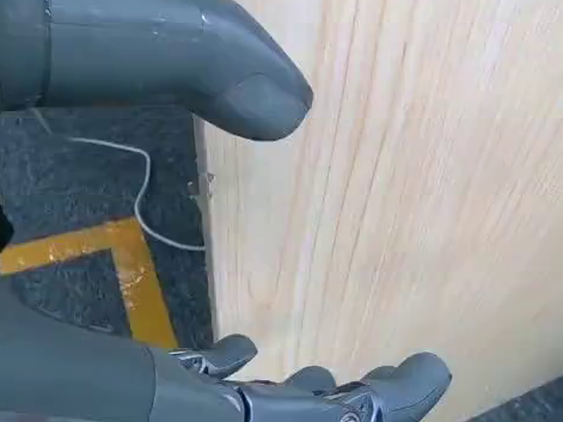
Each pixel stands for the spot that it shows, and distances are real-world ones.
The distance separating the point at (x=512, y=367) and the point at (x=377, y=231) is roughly 18 in.
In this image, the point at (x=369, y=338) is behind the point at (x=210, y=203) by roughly 7 in.
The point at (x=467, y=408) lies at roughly 28 in from the camera.
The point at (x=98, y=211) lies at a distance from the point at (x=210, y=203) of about 36 in.
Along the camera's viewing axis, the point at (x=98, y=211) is 43 in out.
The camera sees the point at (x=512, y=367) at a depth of 25 in.
